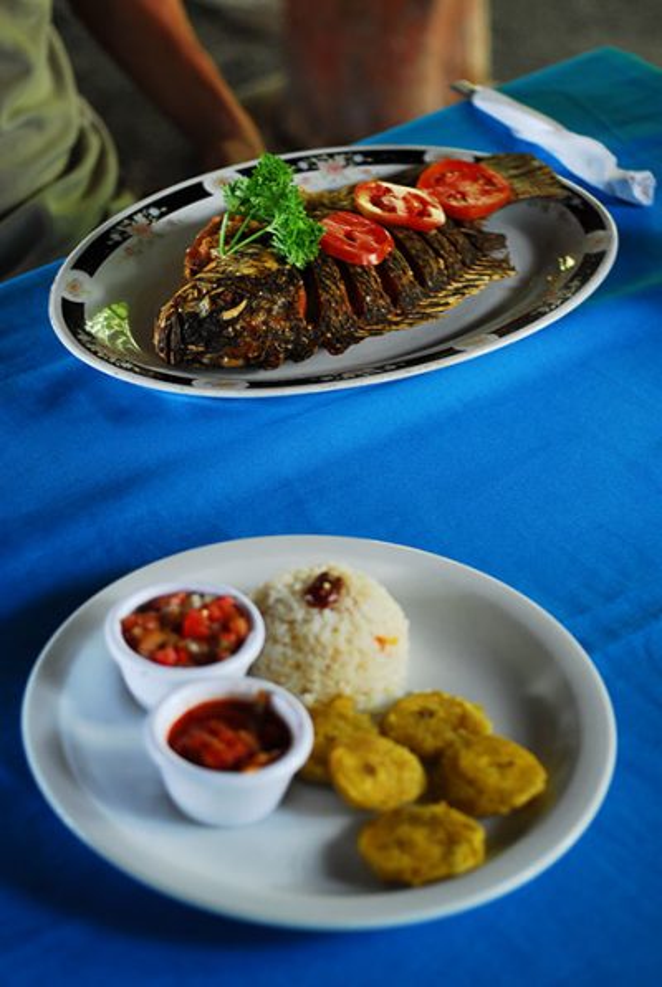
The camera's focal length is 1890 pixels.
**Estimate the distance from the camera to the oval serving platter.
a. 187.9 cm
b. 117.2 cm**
b.

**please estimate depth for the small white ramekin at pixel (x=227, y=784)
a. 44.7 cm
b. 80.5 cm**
b.

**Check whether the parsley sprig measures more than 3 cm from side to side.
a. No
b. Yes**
b.

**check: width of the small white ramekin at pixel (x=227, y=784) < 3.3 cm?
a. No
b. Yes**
a.

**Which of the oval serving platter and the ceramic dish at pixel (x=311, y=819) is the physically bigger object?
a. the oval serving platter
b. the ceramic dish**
a.

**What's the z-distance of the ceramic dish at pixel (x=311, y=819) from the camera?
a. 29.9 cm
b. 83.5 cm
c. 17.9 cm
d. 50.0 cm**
b.

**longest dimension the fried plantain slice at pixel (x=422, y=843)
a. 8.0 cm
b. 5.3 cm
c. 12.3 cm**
b.

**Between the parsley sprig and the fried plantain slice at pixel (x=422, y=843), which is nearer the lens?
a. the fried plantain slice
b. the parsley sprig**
a.

